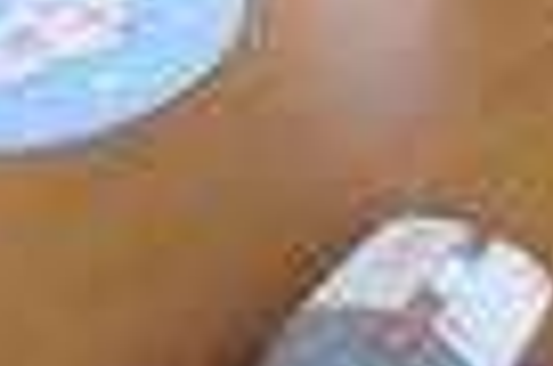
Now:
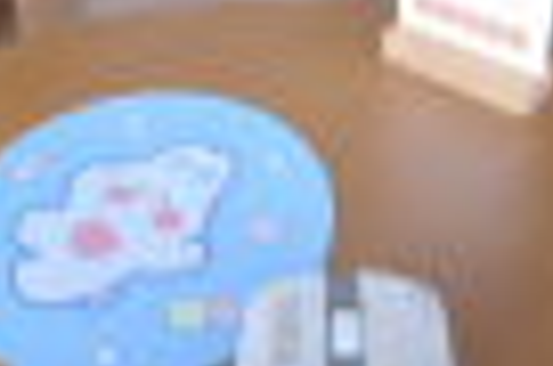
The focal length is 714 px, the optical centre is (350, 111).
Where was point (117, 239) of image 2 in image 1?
[45, 37]
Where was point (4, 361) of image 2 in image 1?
out of view
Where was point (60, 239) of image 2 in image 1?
out of view
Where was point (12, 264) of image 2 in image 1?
out of view
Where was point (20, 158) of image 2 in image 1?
out of view
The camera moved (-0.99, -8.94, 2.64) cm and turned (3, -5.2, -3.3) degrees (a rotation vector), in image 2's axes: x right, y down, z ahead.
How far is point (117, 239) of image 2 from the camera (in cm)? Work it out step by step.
Match in image 1: (45, 37)
Lens distortion: too large to triangulate
Depth by eye ≈ 33.1 cm
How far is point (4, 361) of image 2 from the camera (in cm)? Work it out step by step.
Match in image 1: out of view, so can't triangulate
Depth by eye ≈ 27.0 cm
